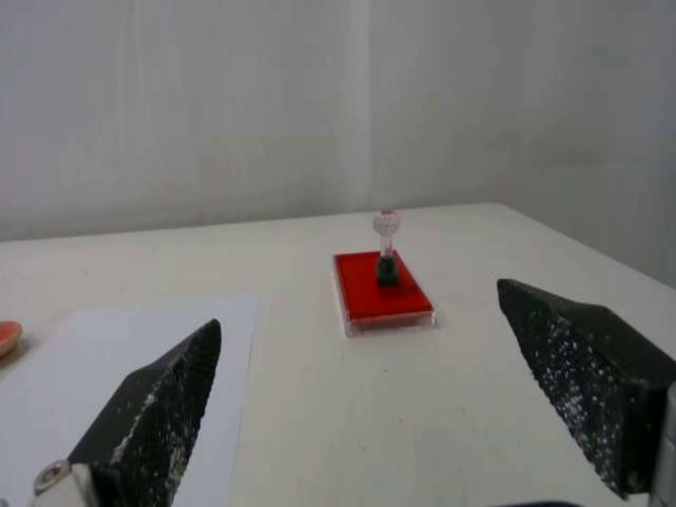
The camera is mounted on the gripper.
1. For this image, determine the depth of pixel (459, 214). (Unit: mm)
About 643 millimetres
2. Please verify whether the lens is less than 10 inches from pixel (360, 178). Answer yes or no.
No
